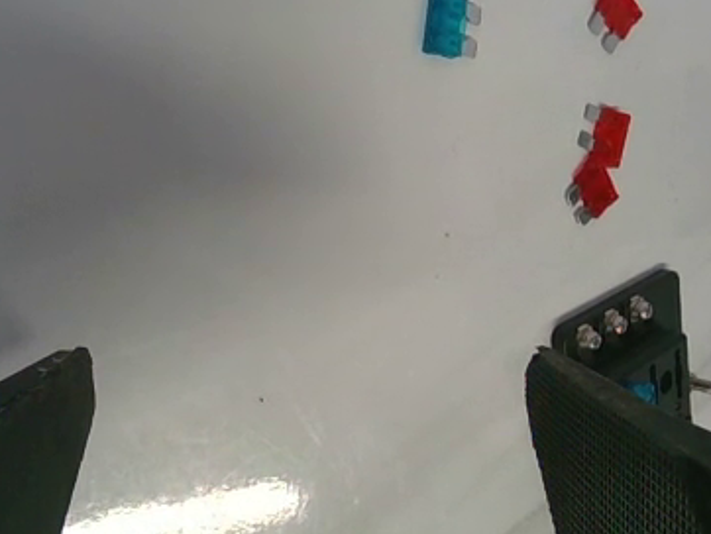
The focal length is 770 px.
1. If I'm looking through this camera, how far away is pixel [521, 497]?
It's about 26.4 centimeters away.
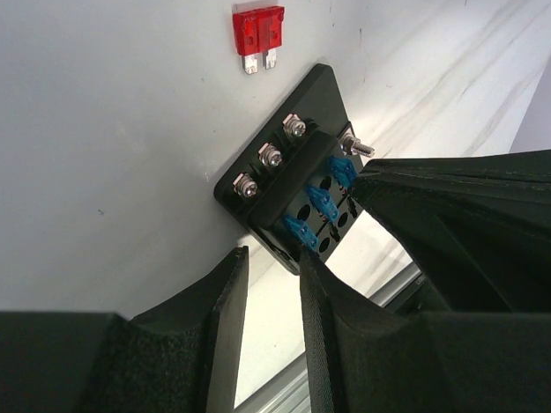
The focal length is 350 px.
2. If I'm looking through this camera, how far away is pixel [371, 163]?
It's about 13.2 centimeters away.
